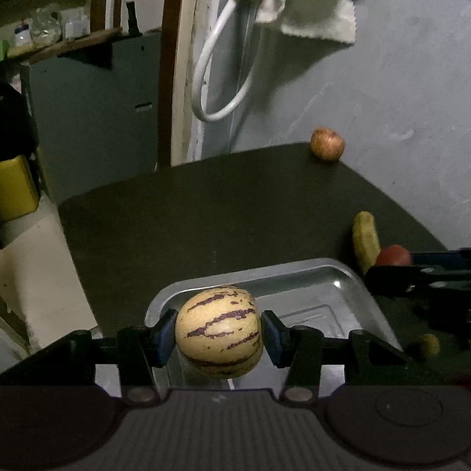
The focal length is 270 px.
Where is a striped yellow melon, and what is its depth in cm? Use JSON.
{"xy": [217, 329], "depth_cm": 12.4}
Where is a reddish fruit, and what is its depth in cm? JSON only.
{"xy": [397, 255], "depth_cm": 14.4}
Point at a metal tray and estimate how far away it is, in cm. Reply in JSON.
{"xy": [318, 293], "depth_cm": 24.6}
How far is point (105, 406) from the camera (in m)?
0.05
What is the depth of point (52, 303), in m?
0.95
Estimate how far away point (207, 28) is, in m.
0.45
